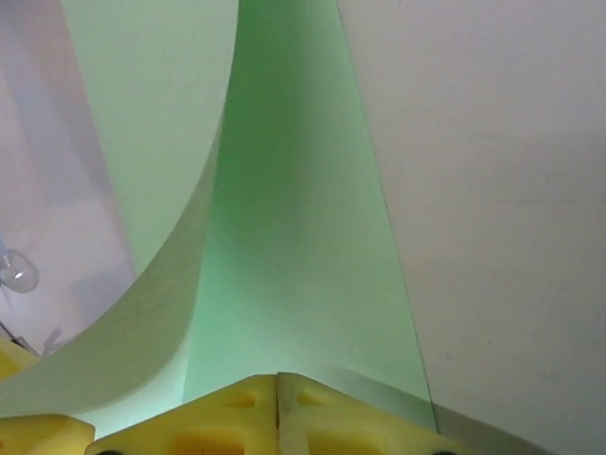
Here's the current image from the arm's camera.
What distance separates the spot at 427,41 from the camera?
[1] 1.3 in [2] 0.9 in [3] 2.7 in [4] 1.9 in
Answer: [3]
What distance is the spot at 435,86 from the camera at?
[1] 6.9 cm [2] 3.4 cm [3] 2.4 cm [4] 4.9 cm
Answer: [1]
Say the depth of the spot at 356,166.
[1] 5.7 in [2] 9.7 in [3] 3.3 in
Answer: [3]
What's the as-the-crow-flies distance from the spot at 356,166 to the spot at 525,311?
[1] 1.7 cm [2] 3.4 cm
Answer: [2]
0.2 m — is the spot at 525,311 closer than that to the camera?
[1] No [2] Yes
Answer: [2]
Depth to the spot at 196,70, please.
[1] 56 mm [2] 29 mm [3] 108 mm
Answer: [3]
